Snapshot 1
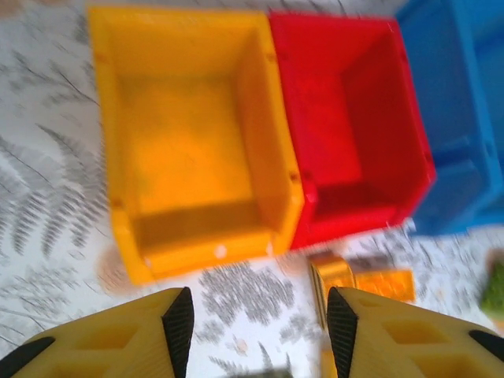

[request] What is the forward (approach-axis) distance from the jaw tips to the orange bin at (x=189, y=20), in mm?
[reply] 164
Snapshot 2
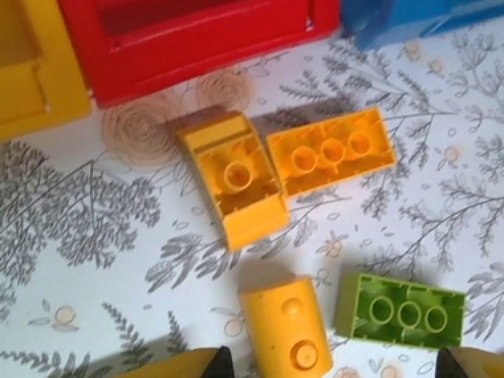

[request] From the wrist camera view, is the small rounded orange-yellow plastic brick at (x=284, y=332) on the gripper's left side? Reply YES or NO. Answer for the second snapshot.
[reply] YES
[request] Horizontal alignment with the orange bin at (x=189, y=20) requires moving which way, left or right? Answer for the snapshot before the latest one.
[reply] left
